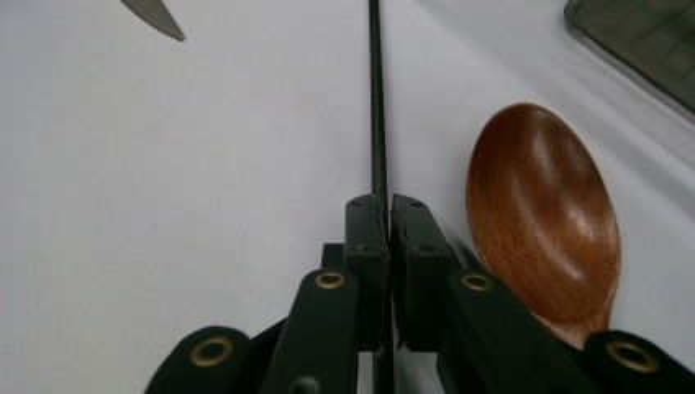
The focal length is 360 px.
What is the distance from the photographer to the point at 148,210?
0.130 m

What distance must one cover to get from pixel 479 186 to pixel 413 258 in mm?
46

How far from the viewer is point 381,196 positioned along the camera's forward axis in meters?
0.108

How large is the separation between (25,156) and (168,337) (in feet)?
0.334

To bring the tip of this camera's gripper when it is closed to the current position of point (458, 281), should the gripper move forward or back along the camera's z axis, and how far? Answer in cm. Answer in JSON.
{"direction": "back", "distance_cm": 4.2}

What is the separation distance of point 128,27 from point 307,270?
0.487 ft

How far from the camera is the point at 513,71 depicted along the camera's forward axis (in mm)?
138

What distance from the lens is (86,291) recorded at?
4.72 inches

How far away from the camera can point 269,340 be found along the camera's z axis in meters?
0.065

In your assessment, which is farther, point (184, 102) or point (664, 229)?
point (184, 102)

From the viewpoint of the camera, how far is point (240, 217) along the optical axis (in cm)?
12.5

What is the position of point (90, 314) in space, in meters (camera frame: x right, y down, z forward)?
(-0.085, 0.038, 0.117)

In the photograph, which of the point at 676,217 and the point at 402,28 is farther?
the point at 402,28

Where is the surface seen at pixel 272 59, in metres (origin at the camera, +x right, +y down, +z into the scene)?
(-0.031, -0.059, 0.152)

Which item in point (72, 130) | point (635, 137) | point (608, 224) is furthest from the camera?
point (72, 130)

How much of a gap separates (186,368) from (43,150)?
0.144 meters

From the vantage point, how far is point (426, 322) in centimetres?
7.6

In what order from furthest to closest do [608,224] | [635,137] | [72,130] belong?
[72,130] > [635,137] > [608,224]

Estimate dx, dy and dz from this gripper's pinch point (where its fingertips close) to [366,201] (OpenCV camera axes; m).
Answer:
(-0.004, -0.008, -0.014)

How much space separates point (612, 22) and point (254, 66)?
13.6 centimetres

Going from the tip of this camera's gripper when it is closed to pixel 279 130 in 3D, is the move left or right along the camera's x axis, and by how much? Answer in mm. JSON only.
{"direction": "left", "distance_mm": 35}

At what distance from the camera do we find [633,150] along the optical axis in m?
0.121

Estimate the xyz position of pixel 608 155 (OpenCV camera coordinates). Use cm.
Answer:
(9.0, -1.5, 12.1)

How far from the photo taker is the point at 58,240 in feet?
0.421

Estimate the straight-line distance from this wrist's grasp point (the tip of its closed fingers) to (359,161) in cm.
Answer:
2.8

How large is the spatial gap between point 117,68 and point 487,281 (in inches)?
6.89

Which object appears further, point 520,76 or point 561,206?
point 520,76
